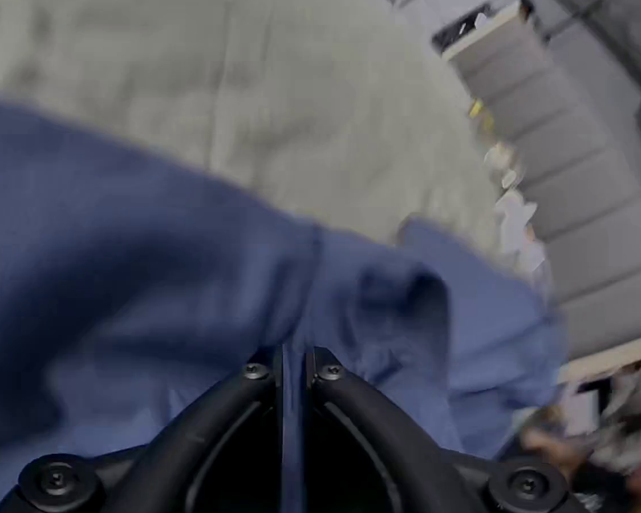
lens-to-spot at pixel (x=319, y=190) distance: 7.5in
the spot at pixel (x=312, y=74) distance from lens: 9.2in
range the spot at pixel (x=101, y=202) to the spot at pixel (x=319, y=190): 4.9in
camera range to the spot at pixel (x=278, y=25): 8.7in
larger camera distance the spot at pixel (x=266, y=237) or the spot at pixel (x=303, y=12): the spot at pixel (x=303, y=12)
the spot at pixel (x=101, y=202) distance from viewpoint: 3.7in
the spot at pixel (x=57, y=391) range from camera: 3.3in
